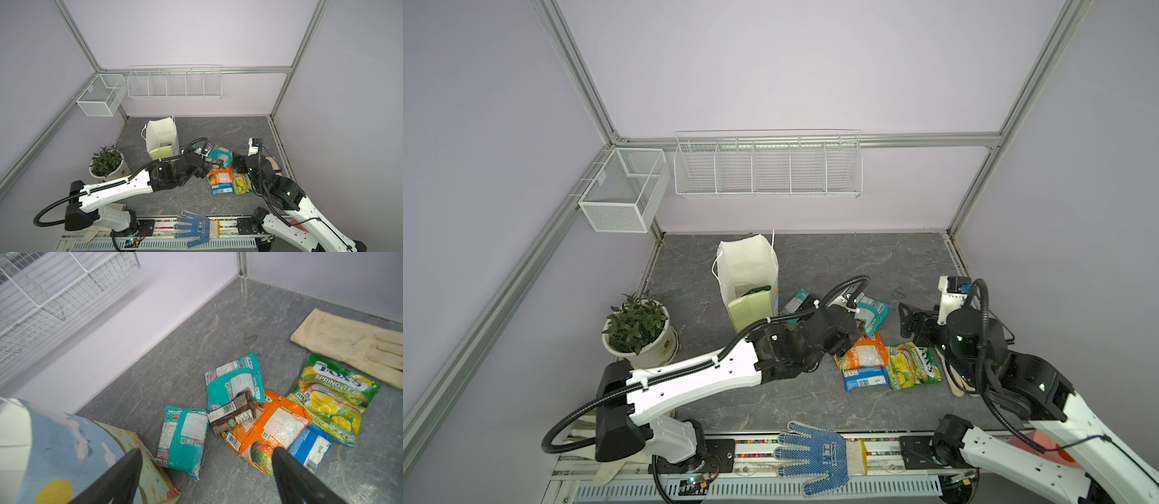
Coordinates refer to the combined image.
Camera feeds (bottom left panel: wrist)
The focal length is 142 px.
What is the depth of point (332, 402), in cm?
28.4
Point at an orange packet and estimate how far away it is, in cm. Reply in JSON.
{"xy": [270, 426], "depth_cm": 29.1}
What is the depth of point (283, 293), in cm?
51.7
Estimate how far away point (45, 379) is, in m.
0.473
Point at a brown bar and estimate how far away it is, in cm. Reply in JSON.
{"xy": [231, 415], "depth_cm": 32.1}
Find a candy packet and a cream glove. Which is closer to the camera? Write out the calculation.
Candy packet: at (336, 396), depth: about 28.4 cm
Cream glove: at (349, 343), depth: about 34.6 cm
Depths: 28.4 < 34.6
Answer: candy packet
